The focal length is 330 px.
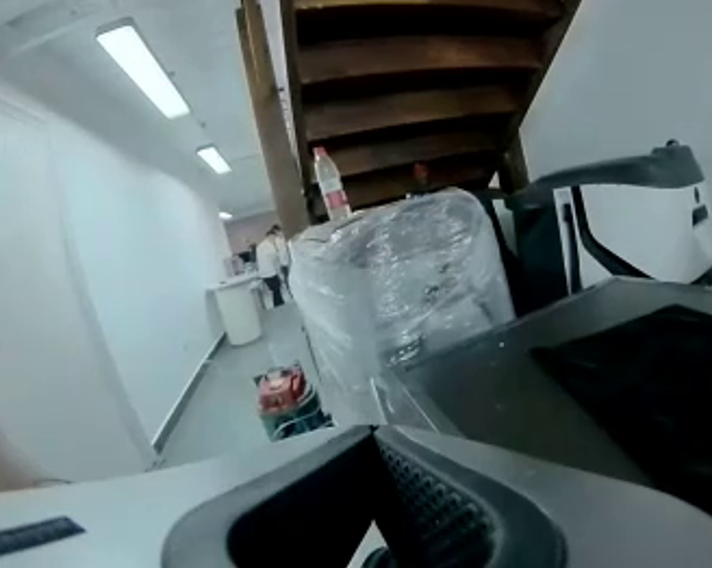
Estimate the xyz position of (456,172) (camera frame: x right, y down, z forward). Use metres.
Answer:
(0.591, -0.660, 1.810)

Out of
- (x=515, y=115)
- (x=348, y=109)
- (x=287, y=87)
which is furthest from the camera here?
(x=515, y=115)

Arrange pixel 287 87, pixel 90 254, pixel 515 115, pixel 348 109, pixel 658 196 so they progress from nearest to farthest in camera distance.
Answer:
pixel 658 196 → pixel 287 87 → pixel 348 109 → pixel 515 115 → pixel 90 254

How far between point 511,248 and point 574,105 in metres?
0.74

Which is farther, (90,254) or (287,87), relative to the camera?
(90,254)

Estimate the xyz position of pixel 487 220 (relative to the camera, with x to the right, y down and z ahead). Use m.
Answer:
(0.337, -0.164, 0.793)

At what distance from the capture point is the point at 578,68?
3.492 ft

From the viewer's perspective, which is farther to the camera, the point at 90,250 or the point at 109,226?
the point at 109,226

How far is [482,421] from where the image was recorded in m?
0.30

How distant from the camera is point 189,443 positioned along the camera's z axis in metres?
1.83

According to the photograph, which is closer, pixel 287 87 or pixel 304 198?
pixel 287 87

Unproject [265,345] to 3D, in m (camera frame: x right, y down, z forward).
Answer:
(-0.910, 0.626, 3.273)

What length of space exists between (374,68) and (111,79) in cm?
204.4

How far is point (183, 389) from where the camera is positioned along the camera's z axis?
8.017ft

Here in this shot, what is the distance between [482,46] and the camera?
1121 millimetres

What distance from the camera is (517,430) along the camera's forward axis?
26.9cm

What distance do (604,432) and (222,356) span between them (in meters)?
3.52

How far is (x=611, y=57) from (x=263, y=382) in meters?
2.10

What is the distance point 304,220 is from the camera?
61.30 inches

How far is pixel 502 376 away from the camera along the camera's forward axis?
0.36 meters

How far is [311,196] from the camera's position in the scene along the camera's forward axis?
1592 millimetres

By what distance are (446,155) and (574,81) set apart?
2.397ft

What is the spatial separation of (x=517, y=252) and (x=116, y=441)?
2123 millimetres
